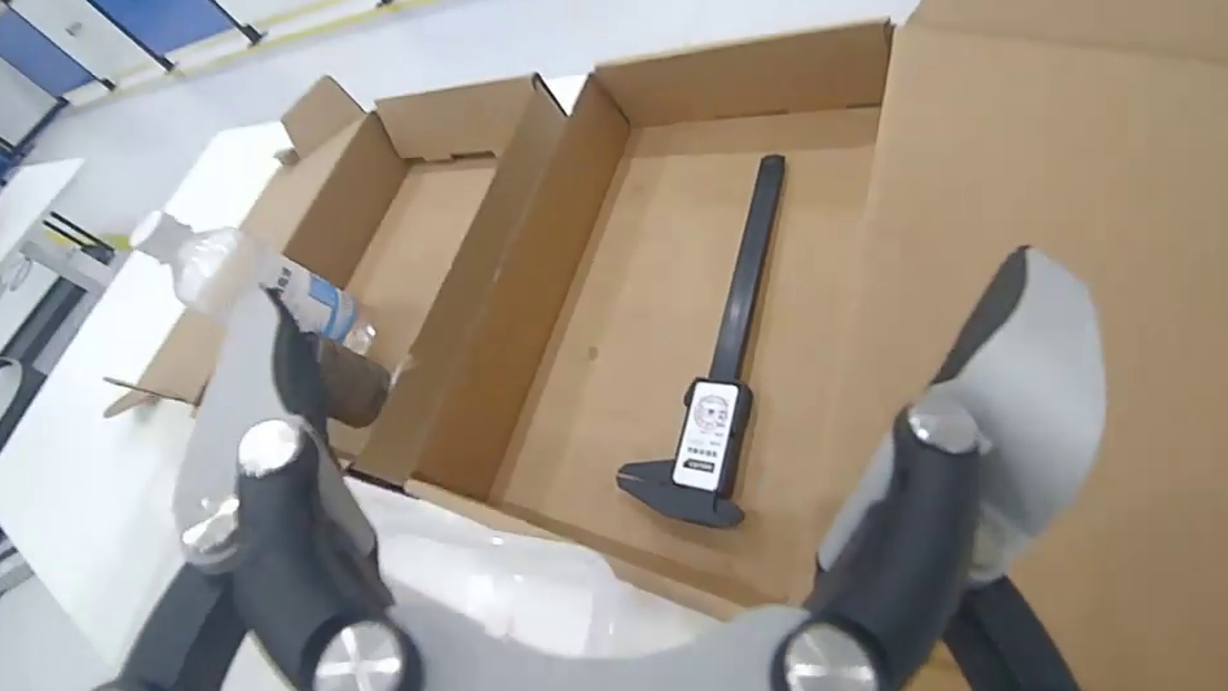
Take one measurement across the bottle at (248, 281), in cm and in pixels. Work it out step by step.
Physical span ~ 18.2 cm
Opposite edges: (130, 237), (373, 328)
Apparent span = sqrt((373 - 130)**2 + (328 - 237)**2) = 259 px
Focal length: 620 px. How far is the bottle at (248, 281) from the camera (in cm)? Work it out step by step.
Depth = focal length * physical span / apparent span = 620 * 18.2 / 259 = 43.6 cm
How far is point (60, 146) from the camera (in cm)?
549.0
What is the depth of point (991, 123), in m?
0.30
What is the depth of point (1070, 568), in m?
0.20
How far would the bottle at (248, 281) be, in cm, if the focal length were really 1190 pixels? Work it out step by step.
Depth = focal length * physical span / apparent span = 1190 * 18.2 / 259 = 83.6 cm
